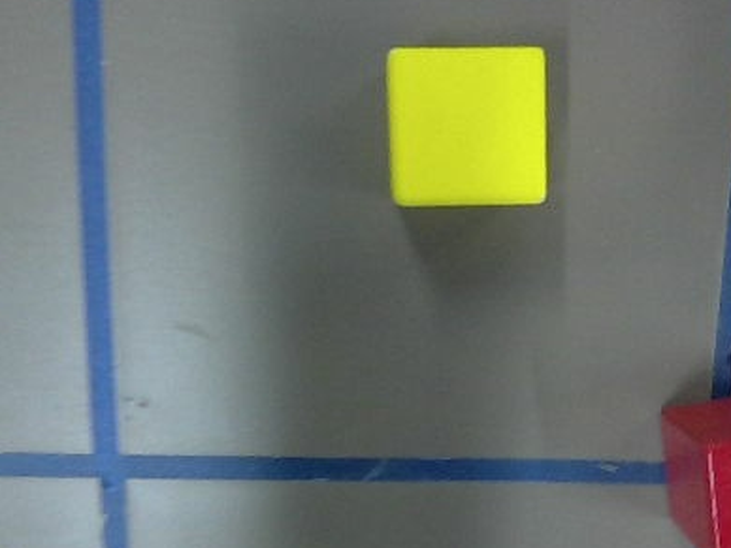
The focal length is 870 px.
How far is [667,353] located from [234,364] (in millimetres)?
182

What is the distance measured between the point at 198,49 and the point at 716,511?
265 millimetres

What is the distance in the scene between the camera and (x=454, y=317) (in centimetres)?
35.9

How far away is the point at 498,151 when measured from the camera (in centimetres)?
29.8

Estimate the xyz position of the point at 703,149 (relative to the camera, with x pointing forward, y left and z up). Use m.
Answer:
(0.349, -0.138, 0.051)

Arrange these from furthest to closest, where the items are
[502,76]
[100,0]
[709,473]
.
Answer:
[100,0]
[709,473]
[502,76]

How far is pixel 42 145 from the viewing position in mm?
348

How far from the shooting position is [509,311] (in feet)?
1.179

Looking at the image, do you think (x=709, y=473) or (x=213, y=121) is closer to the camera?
(x=709, y=473)

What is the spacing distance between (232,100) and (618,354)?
7.45 inches

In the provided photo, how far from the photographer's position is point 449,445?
1.204 ft

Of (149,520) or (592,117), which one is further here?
(149,520)

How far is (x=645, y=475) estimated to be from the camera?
0.370 m

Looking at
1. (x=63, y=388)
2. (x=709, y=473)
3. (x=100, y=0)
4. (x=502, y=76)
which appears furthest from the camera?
(x=63, y=388)

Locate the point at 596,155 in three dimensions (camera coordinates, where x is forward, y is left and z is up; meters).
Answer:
(0.349, -0.093, 0.048)

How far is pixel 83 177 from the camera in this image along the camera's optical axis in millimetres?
350

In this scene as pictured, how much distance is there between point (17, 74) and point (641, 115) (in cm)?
24.3

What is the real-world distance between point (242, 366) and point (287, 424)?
31 mm

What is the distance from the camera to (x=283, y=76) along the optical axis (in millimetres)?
344

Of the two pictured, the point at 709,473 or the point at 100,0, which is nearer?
the point at 709,473

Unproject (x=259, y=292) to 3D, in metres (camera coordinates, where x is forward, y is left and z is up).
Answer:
(0.357, 0.043, -0.008)

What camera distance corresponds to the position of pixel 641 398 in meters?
0.366

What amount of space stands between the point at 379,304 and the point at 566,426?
0.096m
